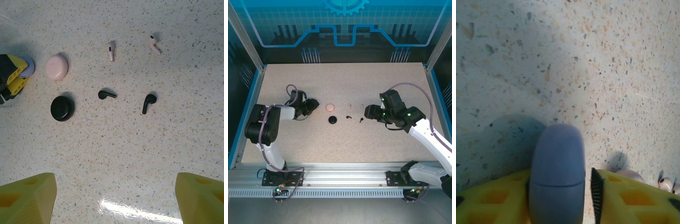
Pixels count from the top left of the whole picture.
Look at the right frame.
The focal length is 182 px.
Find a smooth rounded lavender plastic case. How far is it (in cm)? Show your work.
Pixel: (557, 182)
Endpoints: (530, 173), (585, 173)
Span in the image = 585 − 530 = 55 px
Physical span ≈ 2.0 cm
Distance from the camera = focal length × physical span ÷ span in the image = 182 × 2.0 ÷ 55 = 6.6 cm
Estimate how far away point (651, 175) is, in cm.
21.3
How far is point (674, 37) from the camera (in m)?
0.217
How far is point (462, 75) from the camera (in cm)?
6.9
